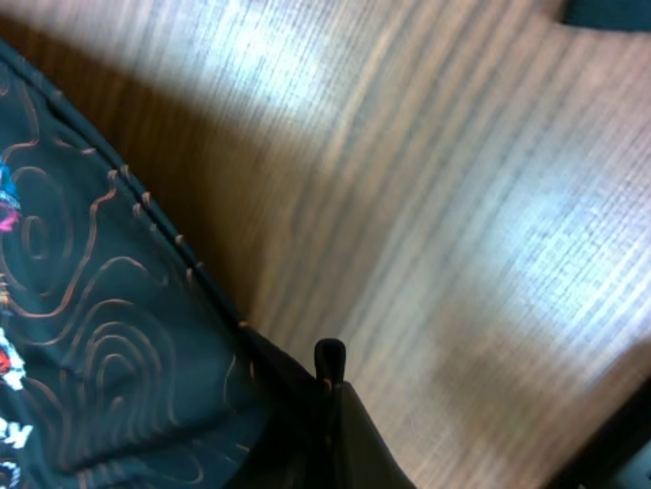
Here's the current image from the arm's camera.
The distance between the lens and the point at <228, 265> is 22.1 cm.
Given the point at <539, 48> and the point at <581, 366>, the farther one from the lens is the point at <581, 366>.
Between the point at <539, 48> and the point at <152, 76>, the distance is 16.5 cm.
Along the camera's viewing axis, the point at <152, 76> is 19.3 cm out.
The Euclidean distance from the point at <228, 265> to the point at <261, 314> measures 3.1 cm.
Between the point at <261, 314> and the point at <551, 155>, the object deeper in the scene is the point at <261, 314>.
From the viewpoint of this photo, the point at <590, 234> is 20.4 cm away.
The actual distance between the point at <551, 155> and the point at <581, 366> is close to 11.2 cm.
